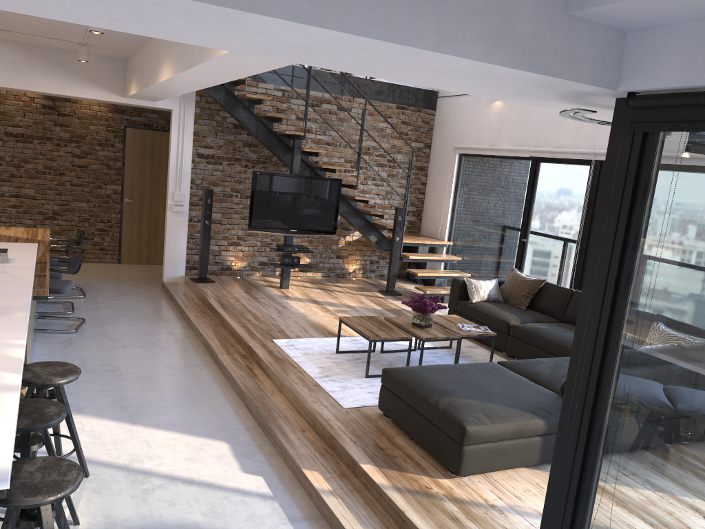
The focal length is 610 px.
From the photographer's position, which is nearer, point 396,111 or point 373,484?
point 373,484

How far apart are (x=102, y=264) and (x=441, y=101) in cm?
576

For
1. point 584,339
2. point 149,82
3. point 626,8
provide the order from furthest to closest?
point 149,82 → point 584,339 → point 626,8

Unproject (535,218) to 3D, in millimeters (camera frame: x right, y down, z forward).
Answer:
(2282, -695, 7591)

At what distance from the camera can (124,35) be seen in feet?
18.6

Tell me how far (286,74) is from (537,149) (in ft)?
10.4

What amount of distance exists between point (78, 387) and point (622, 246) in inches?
164

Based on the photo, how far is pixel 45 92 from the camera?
7.15m

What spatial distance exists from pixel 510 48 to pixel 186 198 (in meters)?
6.88

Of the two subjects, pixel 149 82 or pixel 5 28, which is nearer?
pixel 149 82

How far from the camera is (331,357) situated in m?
5.49

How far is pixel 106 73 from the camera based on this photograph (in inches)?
290

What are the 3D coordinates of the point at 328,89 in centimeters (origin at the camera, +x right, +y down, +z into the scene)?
(-31, -230, 762)

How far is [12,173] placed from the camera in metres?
8.69

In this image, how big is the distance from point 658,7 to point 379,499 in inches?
106

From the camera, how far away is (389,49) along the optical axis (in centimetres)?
168

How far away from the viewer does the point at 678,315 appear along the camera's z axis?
193 cm

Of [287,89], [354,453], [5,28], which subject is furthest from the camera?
[287,89]

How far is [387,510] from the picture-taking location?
130 inches

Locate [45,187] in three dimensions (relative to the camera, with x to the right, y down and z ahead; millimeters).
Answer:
(-4479, -1258, 8914)

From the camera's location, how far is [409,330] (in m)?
5.33

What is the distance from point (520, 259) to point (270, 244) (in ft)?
11.3

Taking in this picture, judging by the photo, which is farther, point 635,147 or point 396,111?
point 396,111
